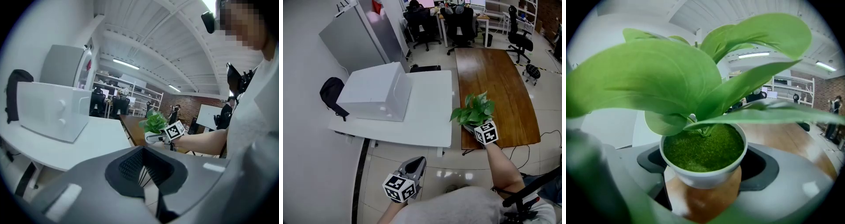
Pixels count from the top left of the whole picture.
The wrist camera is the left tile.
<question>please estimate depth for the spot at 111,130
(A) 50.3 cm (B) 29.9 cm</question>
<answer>(A)</answer>
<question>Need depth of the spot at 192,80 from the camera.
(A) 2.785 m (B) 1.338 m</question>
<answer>(A)</answer>
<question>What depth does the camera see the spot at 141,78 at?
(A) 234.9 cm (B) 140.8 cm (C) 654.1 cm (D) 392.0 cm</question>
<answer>(D)</answer>
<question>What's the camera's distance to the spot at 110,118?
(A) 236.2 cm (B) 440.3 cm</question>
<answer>(A)</answer>
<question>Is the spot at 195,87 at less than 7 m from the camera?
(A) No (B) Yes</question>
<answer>(B)</answer>
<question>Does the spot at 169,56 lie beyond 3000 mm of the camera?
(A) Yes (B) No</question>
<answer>(B)</answer>
